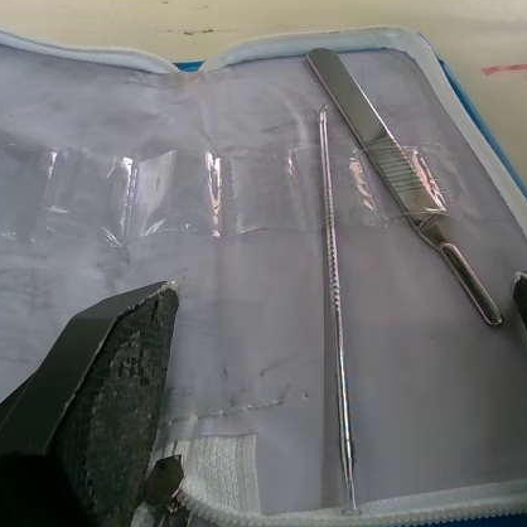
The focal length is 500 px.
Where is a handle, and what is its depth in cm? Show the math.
Location: (454, 259)
Edges: (444, 243), (499, 325)
Span in pixels = sqrt((499 - 444)^2 + (325 - 243)^2) = 99 px
Real span ≈ 2.1 cm
Distance = focal length * real span / span in pixels = 500 * 2.1 / 99 = 10.6 cm
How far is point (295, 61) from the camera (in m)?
0.169
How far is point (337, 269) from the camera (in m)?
0.109
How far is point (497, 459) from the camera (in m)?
0.081
